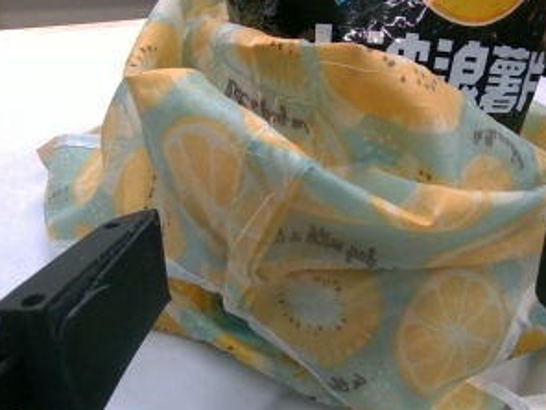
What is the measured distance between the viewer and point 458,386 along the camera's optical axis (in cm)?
13.9

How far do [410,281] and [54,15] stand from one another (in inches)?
62.49

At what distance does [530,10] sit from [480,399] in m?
0.14

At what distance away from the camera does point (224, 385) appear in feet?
0.55

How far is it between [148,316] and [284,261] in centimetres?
3.7

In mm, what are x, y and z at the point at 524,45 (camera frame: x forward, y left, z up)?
(123, -83, 53)

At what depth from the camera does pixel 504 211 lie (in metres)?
0.09

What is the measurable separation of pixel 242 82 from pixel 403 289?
7.6cm

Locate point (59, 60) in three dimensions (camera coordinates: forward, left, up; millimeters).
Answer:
(369, 188, 129)

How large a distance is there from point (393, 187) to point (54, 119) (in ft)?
0.92

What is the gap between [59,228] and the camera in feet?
0.61

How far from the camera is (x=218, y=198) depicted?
10.7 centimetres

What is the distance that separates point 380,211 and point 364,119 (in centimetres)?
2.5

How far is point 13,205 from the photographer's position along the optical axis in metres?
0.23

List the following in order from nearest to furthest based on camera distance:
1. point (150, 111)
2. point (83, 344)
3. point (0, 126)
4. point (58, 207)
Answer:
point (83, 344), point (150, 111), point (58, 207), point (0, 126)

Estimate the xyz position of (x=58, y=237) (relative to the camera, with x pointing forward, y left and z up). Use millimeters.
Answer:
(187, 95, -14)

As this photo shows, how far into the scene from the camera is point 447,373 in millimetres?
129

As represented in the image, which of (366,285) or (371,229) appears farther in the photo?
(366,285)

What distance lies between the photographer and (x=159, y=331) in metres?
0.18

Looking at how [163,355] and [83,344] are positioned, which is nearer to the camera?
[83,344]

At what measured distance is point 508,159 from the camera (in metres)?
0.12

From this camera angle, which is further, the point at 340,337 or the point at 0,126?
the point at 0,126

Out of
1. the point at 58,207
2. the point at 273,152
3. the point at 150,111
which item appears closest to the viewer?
the point at 273,152
